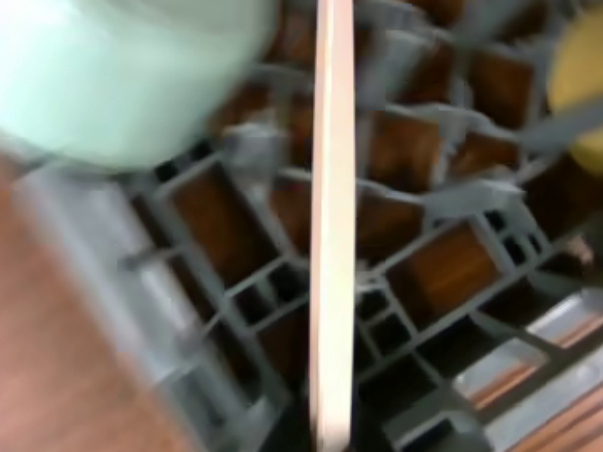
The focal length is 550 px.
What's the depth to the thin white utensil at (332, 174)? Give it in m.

Roughly 0.094 m

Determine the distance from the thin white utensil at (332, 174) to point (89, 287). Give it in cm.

Roughly 8.8 cm

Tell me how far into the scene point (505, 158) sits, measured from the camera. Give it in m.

Roughly 0.251 m

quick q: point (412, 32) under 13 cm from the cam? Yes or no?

No

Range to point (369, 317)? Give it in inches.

Roughly 9.5 in

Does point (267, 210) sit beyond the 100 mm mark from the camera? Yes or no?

Yes

